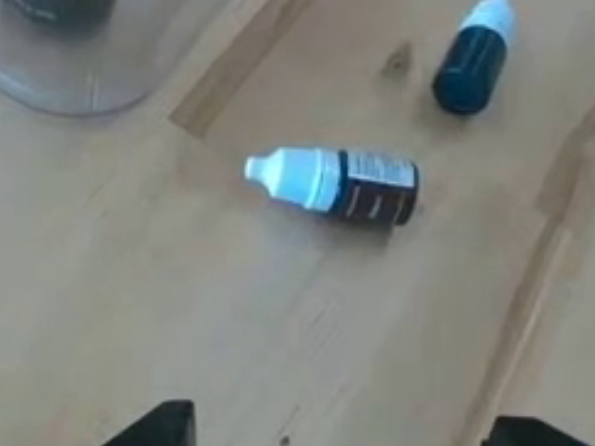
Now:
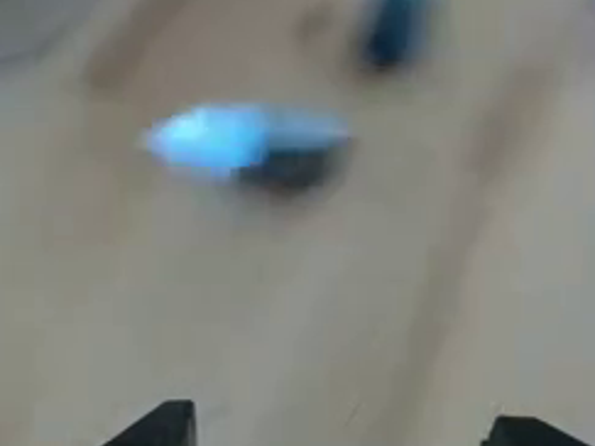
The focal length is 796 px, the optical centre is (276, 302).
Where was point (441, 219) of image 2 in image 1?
[511, 261]
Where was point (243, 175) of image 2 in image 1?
[323, 212]
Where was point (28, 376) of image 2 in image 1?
[117, 391]
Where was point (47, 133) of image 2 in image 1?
[143, 165]
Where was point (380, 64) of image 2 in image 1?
[458, 110]
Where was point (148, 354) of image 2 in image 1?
[228, 377]
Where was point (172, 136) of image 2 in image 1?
[259, 172]
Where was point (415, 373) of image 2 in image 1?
[480, 409]
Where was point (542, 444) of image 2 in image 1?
on the gripper
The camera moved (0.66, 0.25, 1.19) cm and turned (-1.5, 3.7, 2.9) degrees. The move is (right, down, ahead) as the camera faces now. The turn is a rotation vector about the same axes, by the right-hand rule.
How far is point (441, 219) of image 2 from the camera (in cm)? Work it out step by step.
Same point in image 1: (511, 261)
Lens distortion: small
With the camera's turn undone = (511, 261) rotated by (1.5, -3.7, -2.9) degrees = (454, 231)
Parallax in x = 454 - 441 = 13 px
Pixels from centre = 454 - 276 = 178 px
Depth = (focal length · move right - pixels from centre · move ahead) / parallax = (796 · 0.66 - 178 · 1.19) / 13 = (525.36 - 211.82) / 13 = 313.54 / 13 = 24.1 cm
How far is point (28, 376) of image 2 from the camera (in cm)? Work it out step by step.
Same point in image 1: (117, 391)
Lens distortion: small
With the camera's turn undone = (117, 391) rotated by (1.5, -3.7, -2.9) degrees = (68, 380)
Parallax in x = 68 - 28 = 40 px
Pixels from centre = 68 - 276 = -208 px
Depth = (focal length · move right - pixels from centre · move ahead) / parallax = (796 · 0.66 - (-208) · 1.19) / 40 = (525.36 - (-247.52)) / 40 = 772.88 / 40 = 19.3 cm
